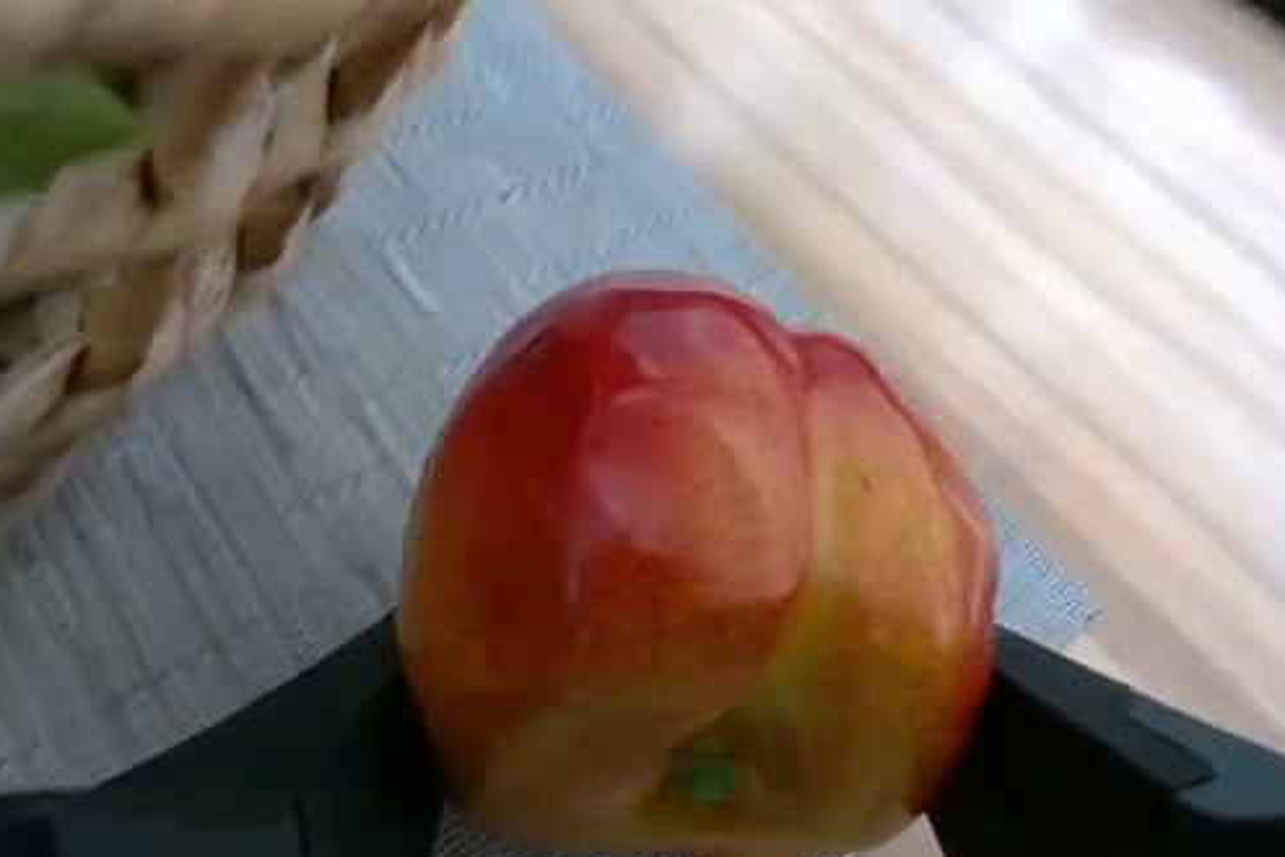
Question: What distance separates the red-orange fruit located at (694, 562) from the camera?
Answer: Roughly 6.9 centimeters

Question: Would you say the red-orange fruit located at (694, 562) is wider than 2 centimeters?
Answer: Yes

